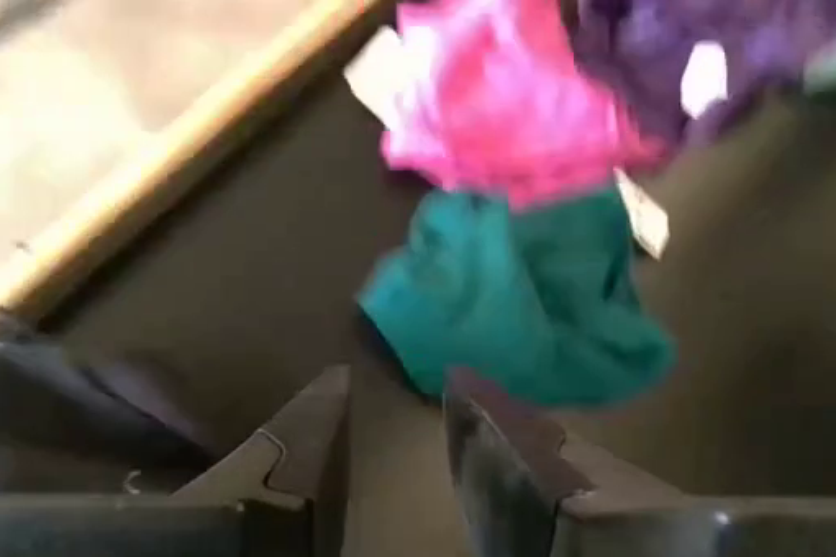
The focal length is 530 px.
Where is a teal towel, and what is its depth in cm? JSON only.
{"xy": [502, 297], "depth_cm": 26.6}
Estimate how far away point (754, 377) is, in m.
0.32
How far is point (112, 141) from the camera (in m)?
1.33
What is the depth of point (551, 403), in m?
0.30
